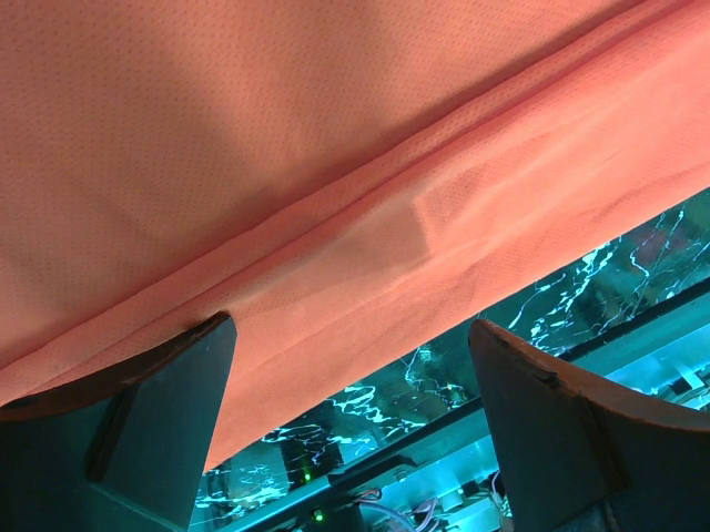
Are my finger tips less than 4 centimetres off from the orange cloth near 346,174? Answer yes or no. no
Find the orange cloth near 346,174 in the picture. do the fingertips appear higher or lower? lower
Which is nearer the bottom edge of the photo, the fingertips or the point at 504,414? the point at 504,414
